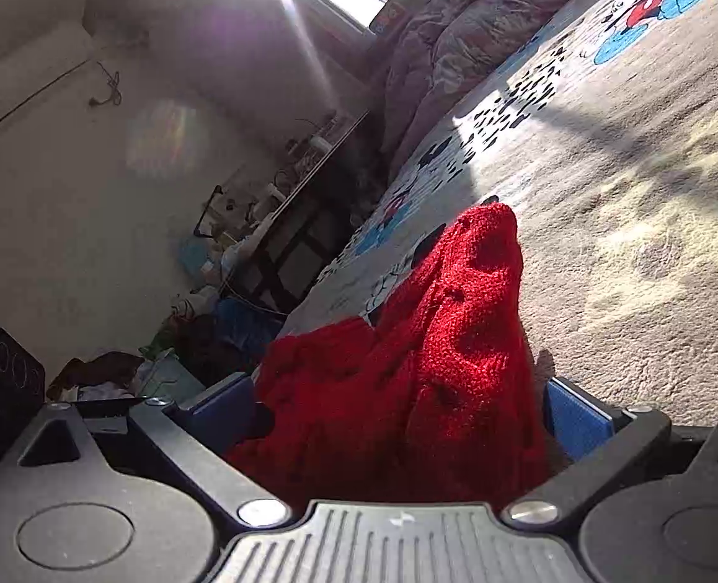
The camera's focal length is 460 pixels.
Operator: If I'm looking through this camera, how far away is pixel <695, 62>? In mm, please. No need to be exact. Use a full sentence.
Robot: The camera is separated from pixel <695, 62> by 248 mm.
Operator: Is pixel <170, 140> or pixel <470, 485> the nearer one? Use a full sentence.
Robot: Of pixel <170, 140> and pixel <470, 485>, nearest the camera position is pixel <470, 485>.
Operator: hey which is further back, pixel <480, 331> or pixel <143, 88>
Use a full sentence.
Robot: Between pixel <480, 331> and pixel <143, 88>, the object deeper in the scene is pixel <143, 88>.
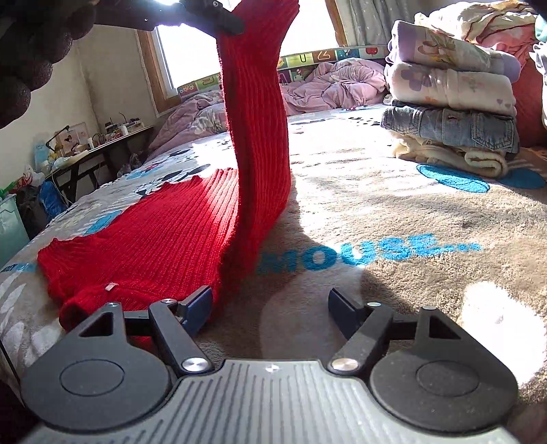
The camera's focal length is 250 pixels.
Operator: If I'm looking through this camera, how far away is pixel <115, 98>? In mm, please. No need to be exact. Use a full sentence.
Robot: The camera is separated from pixel <115, 98> by 1779 mm.
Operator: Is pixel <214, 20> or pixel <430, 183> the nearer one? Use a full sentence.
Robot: Of pixel <214, 20> and pixel <430, 183>, nearest the camera position is pixel <214, 20>.
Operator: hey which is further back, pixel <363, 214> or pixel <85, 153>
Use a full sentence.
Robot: Between pixel <363, 214> and pixel <85, 153>, the object deeper in the scene is pixel <85, 153>.
